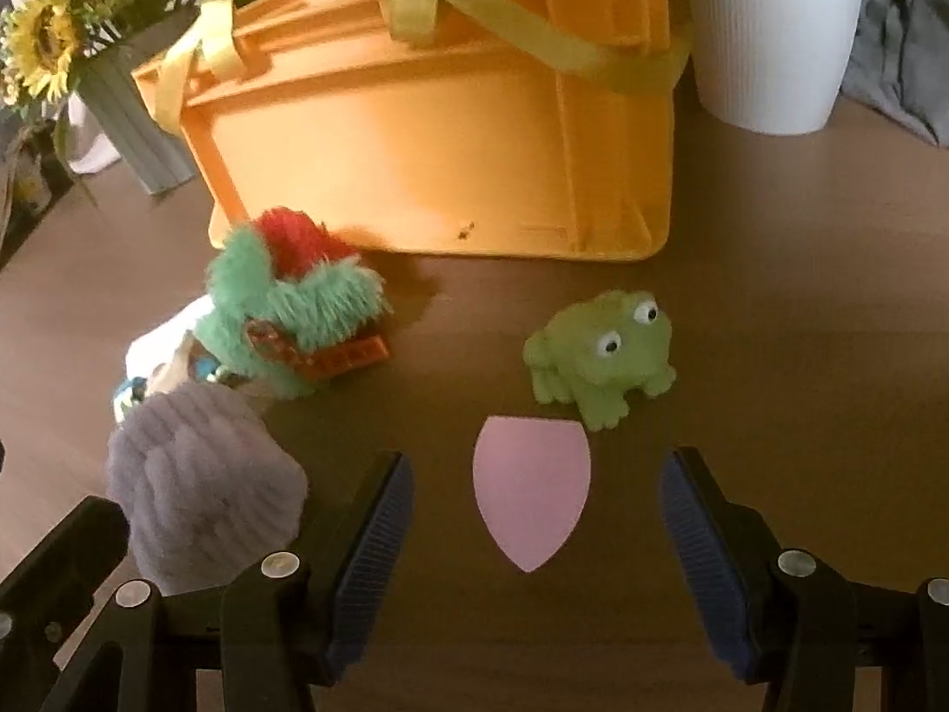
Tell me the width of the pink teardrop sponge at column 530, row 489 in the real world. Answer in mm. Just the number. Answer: 35
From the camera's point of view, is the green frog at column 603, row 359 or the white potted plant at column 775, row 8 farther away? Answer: white potted plant
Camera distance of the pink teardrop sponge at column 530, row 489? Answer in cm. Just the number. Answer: 15.2
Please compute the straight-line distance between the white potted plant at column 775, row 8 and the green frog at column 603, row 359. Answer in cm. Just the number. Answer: 25.8
